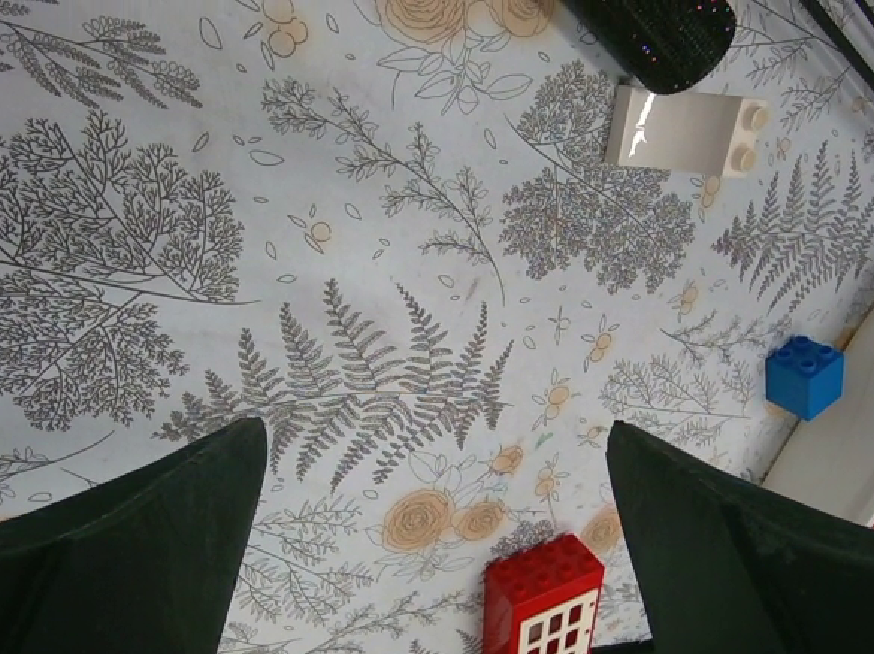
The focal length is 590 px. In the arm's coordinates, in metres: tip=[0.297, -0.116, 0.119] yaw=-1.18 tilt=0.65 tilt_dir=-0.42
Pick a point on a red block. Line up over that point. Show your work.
Red block: at (541, 593)
Spot straight below the gripper: (316, 311)
Error right in the image ≈ 0.103 m
Error up in the image ≈ -0.177 m
Image right, in the arm's axes = (cos(yaw), sin(yaw)) = (cos(-1.18), sin(-1.18)) = (0.381, -0.925)
Image up, in the arm's axes = (-sin(yaw), cos(yaw)) = (0.925, 0.381)
Move = error right × image right + error up × image up = 0.103 × (0.381, -0.925) + (-0.177) × (0.925, 0.381) = (-0.124, -0.163) m
Target = tip + move = (0.297, -0.116) + (-0.124, -0.163) = (0.173, -0.279) m
Length of the move = √((-0.124)² + (-0.163)²) = 0.205 m
Lined up before moving (within 0.02 m)? 0.205 ≥ 0.02, so no
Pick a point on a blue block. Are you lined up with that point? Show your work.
Blue block: at (804, 372)
Spot straight below the gripper: (316, 311)
Error right in the image ≈ 0.295 m
Error up in the image ≈ -0.082 m
Image right, in the arm's axes = (cos(yaw), sin(yaw)) = (cos(-1.18), sin(-1.18)) = (0.381, -0.925)
Image up, in the arm's axes = (-sin(yaw), cos(yaw)) = (0.925, 0.381)
Move = error right × image right + error up × image up = 0.295 × (0.381, -0.925) + (-0.082) × (0.925, 0.381) = (0.037, -0.304) m
Target = tip + move = (0.297, -0.116) + (0.037, -0.304) = (0.334, -0.420) m
Length of the move = √(0.037² + (-0.304)²) = 0.306 m
Lined up (within 0.02 m)? 0.306 ≥ 0.02, so no
